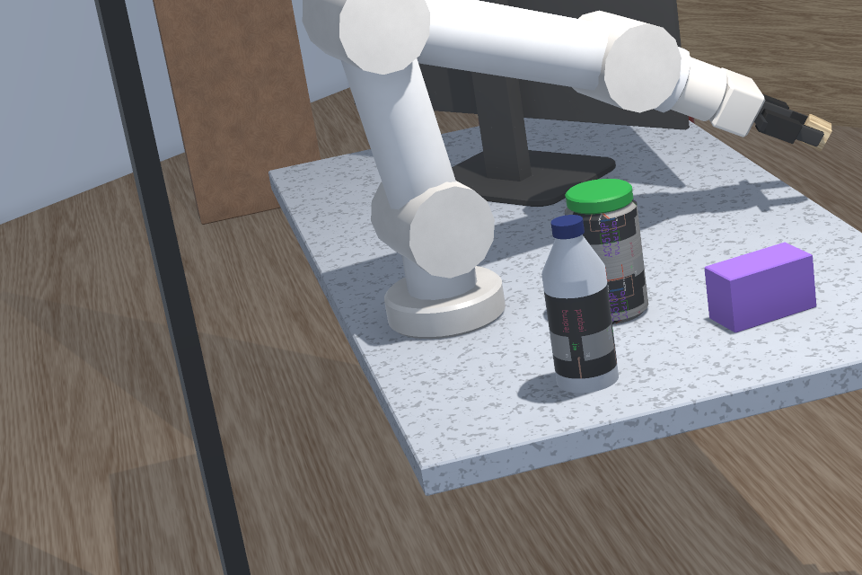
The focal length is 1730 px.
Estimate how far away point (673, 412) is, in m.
1.592
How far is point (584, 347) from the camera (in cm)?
162.7
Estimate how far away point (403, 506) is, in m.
3.129
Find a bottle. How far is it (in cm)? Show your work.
Position in the image: (578, 311)
Edge pixels: (565, 216), (589, 392)
Apparent size = √((589 − 565)² + (392 − 216)²) = 178 px
True size ≈ 17.1 cm
Depth = focal length × true size / apparent size = 1730 × 17.1 / 178 = 166.2 cm
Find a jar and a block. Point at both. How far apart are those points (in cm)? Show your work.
Jar: pixel (613, 241), depth ≈ 174.9 cm
Block: pixel (760, 287), depth ≈ 171.4 cm
Difference across the image ≈ 15.0 cm
Depth difference = 174.9 − 171.4 = 3.5 cm
Total distance = √(difference across the image² + depth difference²) = √(15.0² + 3.5²) = 15.4 cm
